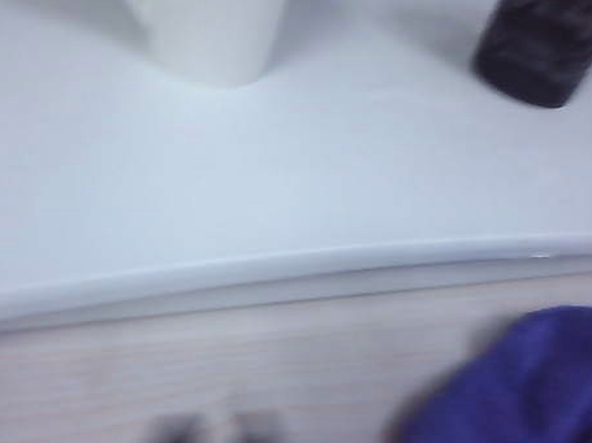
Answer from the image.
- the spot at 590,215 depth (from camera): 33 cm
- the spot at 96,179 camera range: 26 cm
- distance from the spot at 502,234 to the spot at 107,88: 22 cm
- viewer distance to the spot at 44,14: 34 cm
